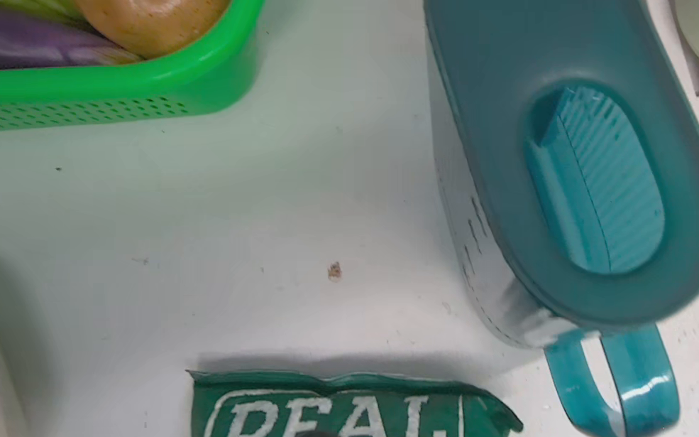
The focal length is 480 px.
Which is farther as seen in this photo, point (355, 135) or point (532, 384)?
point (355, 135)

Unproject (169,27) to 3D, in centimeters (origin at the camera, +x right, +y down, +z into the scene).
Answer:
(-9.6, -10.2, 29.1)

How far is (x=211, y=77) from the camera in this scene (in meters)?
0.306

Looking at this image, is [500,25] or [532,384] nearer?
[500,25]

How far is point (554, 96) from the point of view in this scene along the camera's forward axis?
143 mm

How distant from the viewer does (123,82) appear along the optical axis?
10.64 inches

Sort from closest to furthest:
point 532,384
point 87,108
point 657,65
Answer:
point 657,65 < point 532,384 < point 87,108

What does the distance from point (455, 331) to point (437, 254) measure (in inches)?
1.89

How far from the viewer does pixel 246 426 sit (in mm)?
281

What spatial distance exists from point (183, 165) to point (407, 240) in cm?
16.1

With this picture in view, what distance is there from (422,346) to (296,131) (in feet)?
0.543

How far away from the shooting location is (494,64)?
0.139 metres

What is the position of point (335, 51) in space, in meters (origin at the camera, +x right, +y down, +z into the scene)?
(-0.009, -0.121, 0.371)

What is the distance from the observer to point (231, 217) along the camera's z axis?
1.149 feet

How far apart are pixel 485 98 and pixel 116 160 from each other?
300mm

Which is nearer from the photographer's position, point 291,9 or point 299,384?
point 299,384

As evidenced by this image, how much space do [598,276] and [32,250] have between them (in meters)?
0.348

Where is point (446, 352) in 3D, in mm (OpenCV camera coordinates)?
(64, 80, 310)

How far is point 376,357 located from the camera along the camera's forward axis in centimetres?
31.6

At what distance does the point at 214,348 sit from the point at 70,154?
0.524ft

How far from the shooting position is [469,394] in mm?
272

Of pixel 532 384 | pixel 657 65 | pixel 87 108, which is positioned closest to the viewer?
pixel 657 65

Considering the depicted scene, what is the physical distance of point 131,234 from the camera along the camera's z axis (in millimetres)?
356
